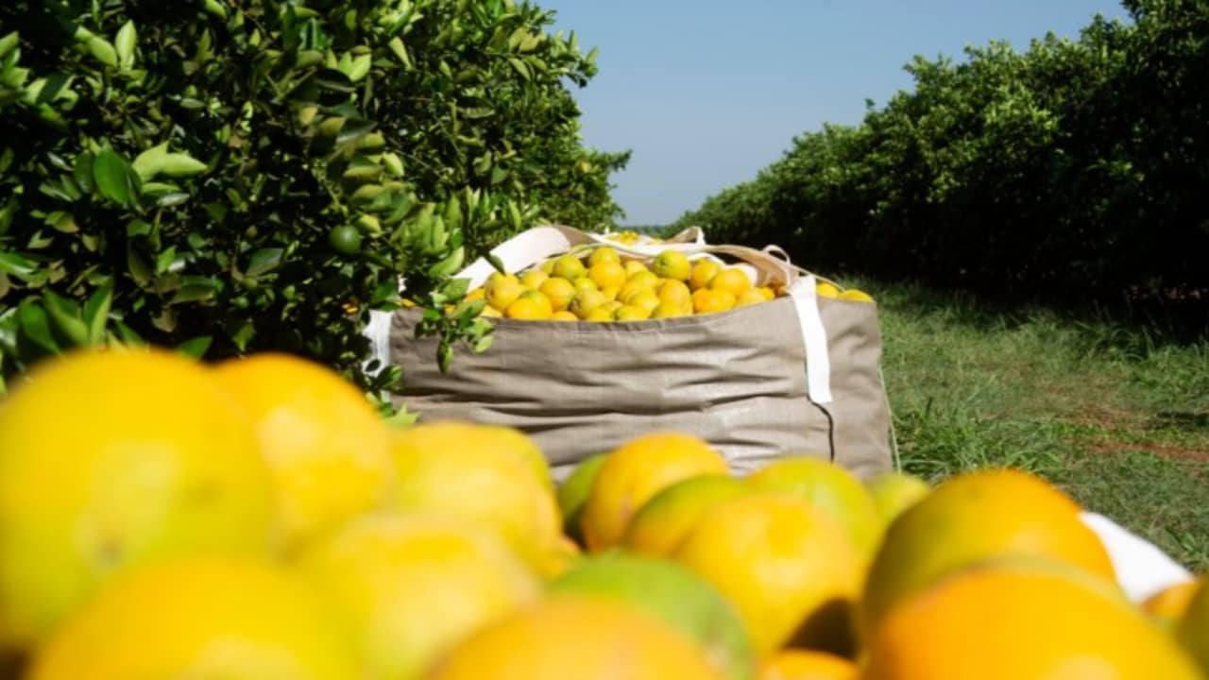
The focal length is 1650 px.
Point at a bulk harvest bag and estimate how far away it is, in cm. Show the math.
Position in the image: (663, 368)
Opposite edges: (376, 353), (880, 379)
Size in pixels = √((880 − 376)² + (379 − 353)²) = 505 px
True size ≈ 97.3 cm
Depth = focal length × true size / size in pixels = 1650 × 97.3 / 505 = 317.9 cm
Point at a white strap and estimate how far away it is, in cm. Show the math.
Position in the image: (812, 339)
Opposite edges: (803, 279), (824, 403)
Size in pixels = √((824 − 803)² + (403 − 279)²) = 126 px
True size ≈ 25.0 cm
Depth = focal length × true size / size in pixels = 1650 × 25.0 / 126 = 327.4 cm
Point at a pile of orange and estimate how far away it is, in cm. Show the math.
Position in the image: (626, 289)
Opposite edges: (467, 297), (869, 297)
Size in pixels = 869 − 467 = 402 px
True size ≈ 86.6 cm
Depth = focal length × true size / size in pixels = 1650 × 86.6 / 402 = 355.4 cm
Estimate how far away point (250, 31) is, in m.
2.136
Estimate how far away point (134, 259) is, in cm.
192.3
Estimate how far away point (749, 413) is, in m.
3.202
